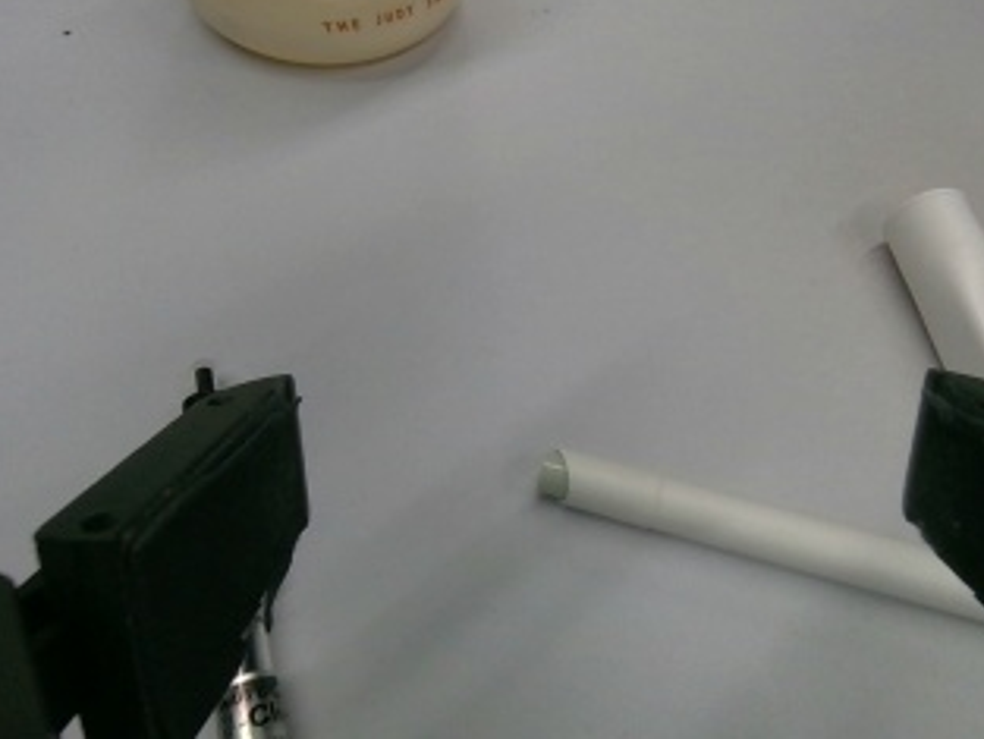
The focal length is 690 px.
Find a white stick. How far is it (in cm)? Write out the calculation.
Location: (888, 567)
Endpoints: (764, 558), (778, 510)
Size in pixels = √((778 - 764)² + (558 - 510)²) = 50 px
Physical size ≈ 1.2 cm
Distance from the camera = focal length · physical size / size in pixels = 690 · 1.2 / 50 = 16.6 cm
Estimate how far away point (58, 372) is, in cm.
17.4
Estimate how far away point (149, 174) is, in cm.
21.1
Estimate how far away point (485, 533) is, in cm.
16.2
